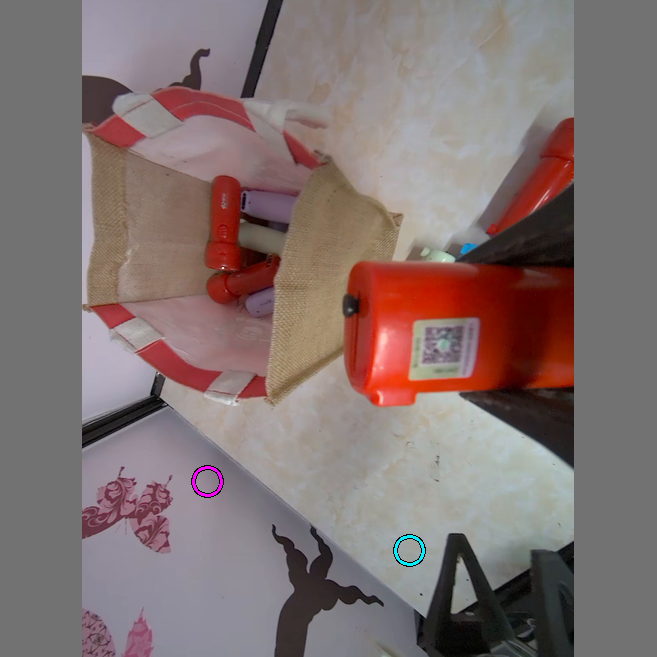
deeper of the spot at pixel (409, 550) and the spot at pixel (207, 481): the spot at pixel (207, 481)
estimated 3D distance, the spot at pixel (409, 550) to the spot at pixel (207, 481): 40.6 cm
